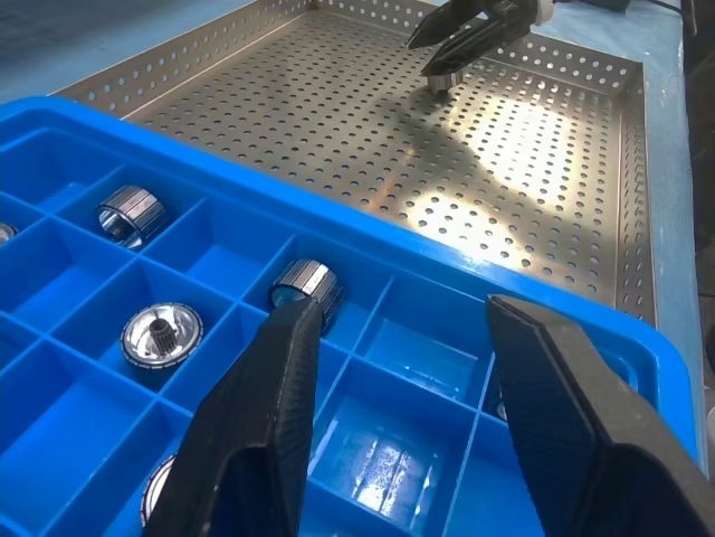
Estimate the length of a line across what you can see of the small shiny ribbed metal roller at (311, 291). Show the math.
True size ≈ 3.4 cm
Edges: (279, 276), (338, 304)
Size in pixels = sqrt((338 - 279)^2 + (304 - 276)^2) = 65 px
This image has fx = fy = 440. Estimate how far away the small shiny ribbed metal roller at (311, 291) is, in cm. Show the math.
Distance = focal length * true size / size in pixels = 440 * 3.4 / 65 = 23.0 cm
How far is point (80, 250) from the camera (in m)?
0.23
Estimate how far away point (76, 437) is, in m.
0.18
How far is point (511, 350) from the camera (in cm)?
8.9
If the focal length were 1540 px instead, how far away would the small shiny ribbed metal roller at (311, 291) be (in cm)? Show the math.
Distance = focal length * true size / size in pixels = 1540 * 3.4 / 65 = 80.6 cm
